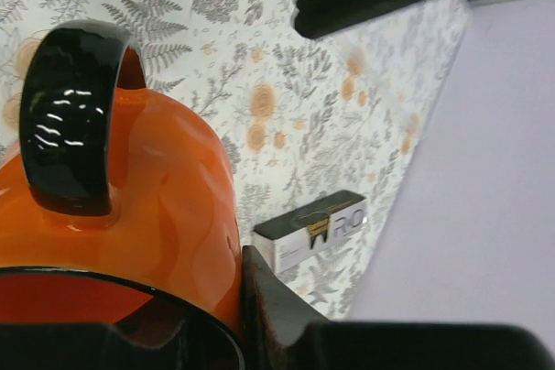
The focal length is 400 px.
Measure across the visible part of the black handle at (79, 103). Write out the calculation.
Physical size ≈ 3.7 cm
Opposite edges: (50, 208), (102, 22)
Size in the image = sqrt((102 - 50)^2 + (208 - 22)^2) = 193 px
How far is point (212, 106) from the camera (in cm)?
41.7
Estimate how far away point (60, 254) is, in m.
0.078
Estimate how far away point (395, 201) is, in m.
0.704
